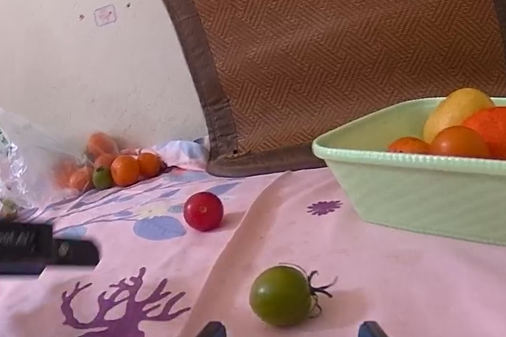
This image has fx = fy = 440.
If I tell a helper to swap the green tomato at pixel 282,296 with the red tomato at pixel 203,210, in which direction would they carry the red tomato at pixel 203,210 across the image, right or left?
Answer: Right
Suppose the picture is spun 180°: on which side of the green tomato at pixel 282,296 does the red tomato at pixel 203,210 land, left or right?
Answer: Right
